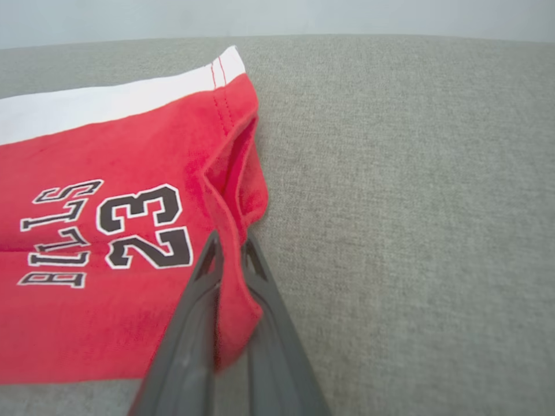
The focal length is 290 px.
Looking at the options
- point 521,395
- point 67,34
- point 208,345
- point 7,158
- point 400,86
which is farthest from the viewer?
point 67,34

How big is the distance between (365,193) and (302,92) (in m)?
0.077

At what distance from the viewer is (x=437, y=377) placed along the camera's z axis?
0.085 metres

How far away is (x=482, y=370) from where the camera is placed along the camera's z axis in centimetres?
8.6

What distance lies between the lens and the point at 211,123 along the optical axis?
0.131 meters

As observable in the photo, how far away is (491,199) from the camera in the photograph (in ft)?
0.387

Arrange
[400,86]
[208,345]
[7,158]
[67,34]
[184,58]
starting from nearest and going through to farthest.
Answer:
[208,345]
[7,158]
[400,86]
[184,58]
[67,34]

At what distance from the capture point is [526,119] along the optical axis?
5.76 inches

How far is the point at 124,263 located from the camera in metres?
0.095

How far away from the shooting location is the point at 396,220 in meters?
0.112

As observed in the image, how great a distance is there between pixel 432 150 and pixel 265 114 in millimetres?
80

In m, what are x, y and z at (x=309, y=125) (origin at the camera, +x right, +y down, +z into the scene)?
(0.015, -0.041, 0.145)

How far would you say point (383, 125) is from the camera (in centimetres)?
14.4

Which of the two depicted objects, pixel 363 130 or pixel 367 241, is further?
pixel 363 130

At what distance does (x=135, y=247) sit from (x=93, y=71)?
171 mm

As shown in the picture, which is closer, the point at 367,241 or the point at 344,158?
the point at 367,241

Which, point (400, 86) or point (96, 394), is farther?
point (400, 86)

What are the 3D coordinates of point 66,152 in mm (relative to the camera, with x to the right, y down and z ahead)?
(-102, -27, 124)

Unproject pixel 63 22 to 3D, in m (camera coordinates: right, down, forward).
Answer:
(-0.334, -0.293, 0.391)

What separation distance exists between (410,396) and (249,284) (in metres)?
0.055

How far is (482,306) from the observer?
0.095 metres

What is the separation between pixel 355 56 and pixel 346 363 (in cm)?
18.0
